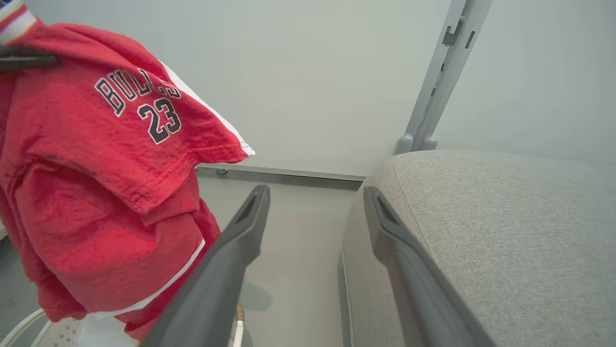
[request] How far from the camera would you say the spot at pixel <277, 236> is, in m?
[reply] 0.633m
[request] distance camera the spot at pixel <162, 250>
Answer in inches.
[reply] 8.3in
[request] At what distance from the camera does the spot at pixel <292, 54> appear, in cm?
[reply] 53.9cm
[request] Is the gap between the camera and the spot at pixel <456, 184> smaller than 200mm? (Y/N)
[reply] N
